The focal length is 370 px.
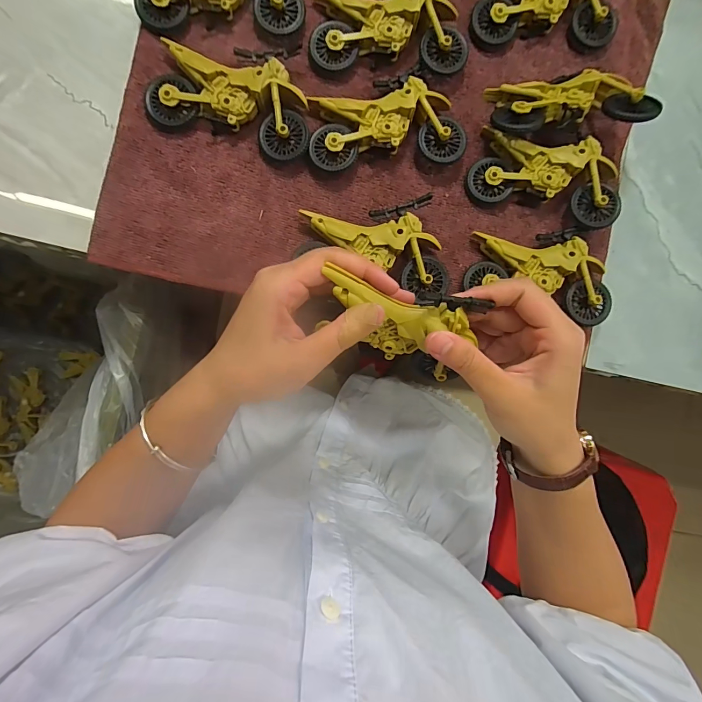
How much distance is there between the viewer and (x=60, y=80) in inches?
10.65

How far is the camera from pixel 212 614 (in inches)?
6.74

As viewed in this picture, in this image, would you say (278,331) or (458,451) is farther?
(458,451)

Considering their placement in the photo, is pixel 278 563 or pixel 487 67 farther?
pixel 487 67

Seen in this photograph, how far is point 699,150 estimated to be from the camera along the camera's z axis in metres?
0.32

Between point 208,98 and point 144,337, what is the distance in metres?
0.24

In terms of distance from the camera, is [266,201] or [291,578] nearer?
[291,578]

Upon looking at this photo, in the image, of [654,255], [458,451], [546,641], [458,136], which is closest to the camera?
[546,641]

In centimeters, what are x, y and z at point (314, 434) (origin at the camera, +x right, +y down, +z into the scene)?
(-3.6, 8.2, 36.2)

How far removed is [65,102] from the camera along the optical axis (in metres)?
0.27

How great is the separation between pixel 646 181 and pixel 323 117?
27.9cm

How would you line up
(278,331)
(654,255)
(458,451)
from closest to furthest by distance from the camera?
1. (278,331)
2. (654,255)
3. (458,451)

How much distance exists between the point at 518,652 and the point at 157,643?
0.19 meters

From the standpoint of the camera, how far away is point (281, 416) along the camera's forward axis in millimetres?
402

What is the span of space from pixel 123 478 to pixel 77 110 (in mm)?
268

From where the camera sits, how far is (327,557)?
223mm

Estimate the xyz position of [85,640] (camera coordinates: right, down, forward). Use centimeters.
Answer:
(-12.1, 13.1, 16.7)

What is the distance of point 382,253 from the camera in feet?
0.90

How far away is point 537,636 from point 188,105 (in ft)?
1.41

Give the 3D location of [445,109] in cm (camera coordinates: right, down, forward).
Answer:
(7.3, -18.6, 28.3)

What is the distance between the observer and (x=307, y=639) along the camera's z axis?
0.18m

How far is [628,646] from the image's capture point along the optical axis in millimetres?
238

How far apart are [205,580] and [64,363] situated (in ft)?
2.14
